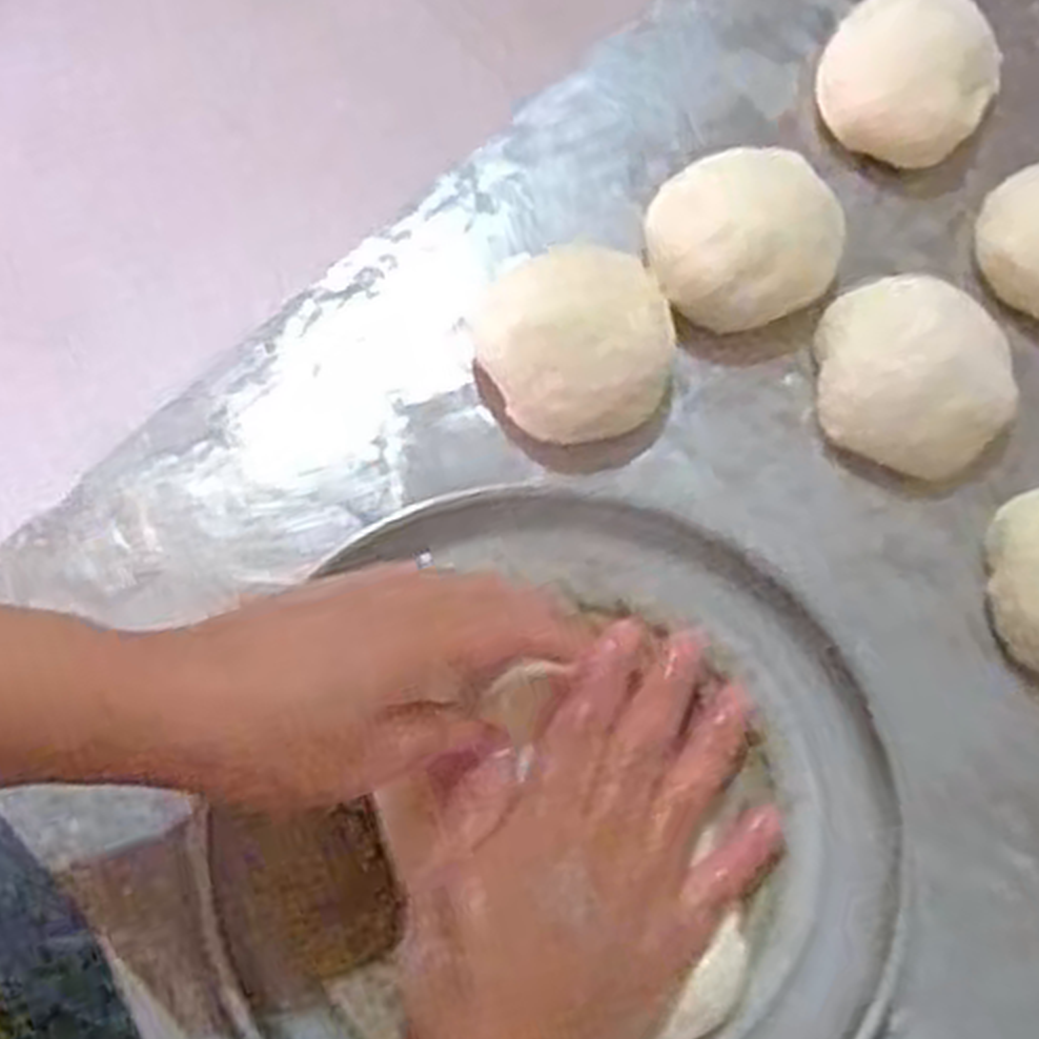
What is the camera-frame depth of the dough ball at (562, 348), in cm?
50.2
